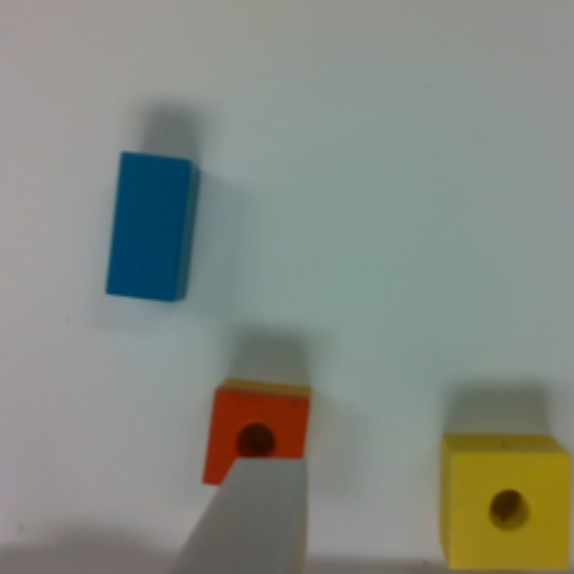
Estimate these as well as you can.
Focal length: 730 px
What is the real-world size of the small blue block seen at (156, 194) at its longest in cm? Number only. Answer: 6.0
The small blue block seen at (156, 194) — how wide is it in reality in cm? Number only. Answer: 3.1
